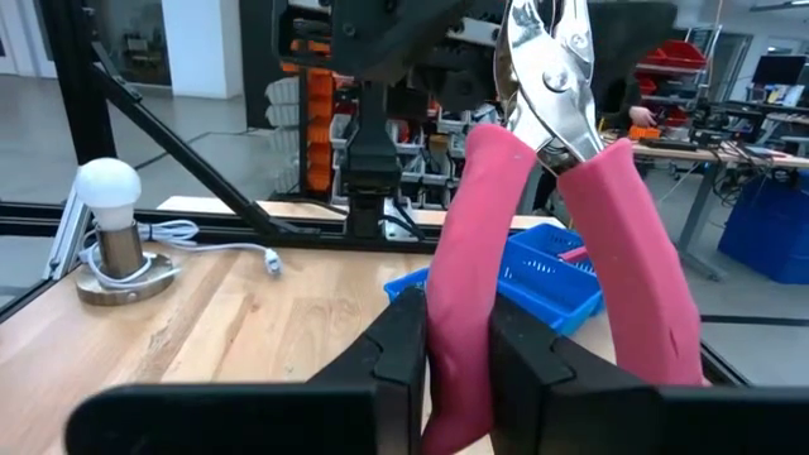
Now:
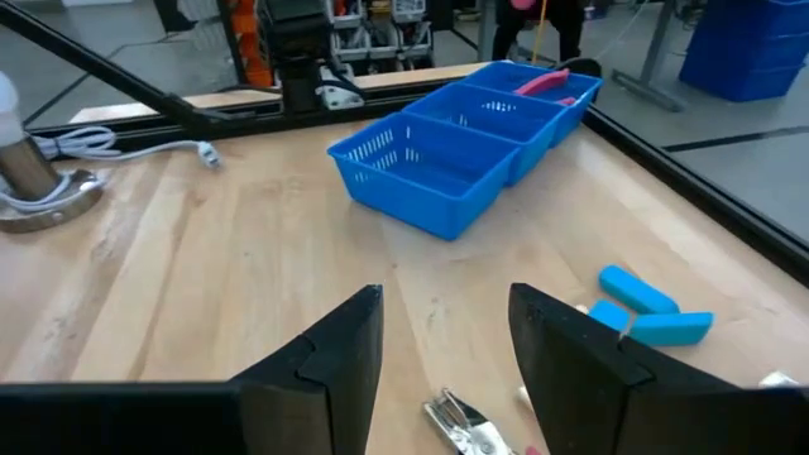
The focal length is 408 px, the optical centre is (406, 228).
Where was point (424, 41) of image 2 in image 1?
hidden
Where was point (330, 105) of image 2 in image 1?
[388, 235]
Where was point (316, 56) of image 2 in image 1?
[384, 193]
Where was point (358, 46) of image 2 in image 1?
[413, 170]
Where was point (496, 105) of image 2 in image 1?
[537, 265]
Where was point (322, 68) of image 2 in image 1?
[386, 199]
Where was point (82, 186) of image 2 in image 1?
[160, 272]
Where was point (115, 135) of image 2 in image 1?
[197, 229]
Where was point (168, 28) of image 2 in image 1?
[250, 124]
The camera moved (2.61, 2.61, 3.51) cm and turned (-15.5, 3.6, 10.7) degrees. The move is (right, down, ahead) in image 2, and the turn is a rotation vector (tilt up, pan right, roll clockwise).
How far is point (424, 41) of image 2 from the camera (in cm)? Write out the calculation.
In image 1: hidden, so can't triangulate
Depth by eye ≈ 210.9 cm
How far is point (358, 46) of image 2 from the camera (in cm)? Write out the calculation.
In image 1: (413, 170)
Lens distortion: small
Without the rotation = (413, 170) rotated by (15.5, -3.6, -10.7) degrees = (364, 52)
Disparity in x = 364 - 358 = 6 px, too small to triangulate
Depth by eye ≈ 206.1 cm
